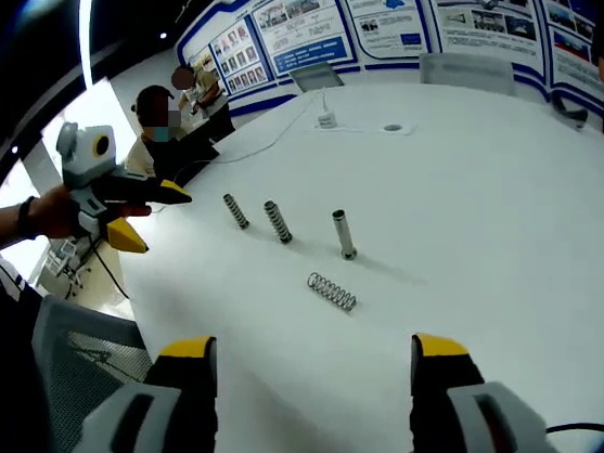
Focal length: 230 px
**Question:** 20 inches — is the spot at (336, 311) closer than that to the camera?
**Answer:** Yes.

**Question:** I need to know which of the spot at (256, 216) and the spot at (261, 392) is farther from the camera. Use a full sentence.
**Answer:** Out of the spot at (256, 216) and the spot at (261, 392), the one further from the camera is the spot at (256, 216).

**Question:** Depth of the spot at (303, 287) from the viewer? Use a full sentence.
**Answer:** The z-distance from the camera to the spot at (303, 287) is 8.9 inches.

**Question:** Please estimate how far the spot at (241, 246) lies from the spot at (480, 238). Use a full sentence.
**Answer:** The direct distance between the spot at (241, 246) and the spot at (480, 238) works out to 11.7 inches.

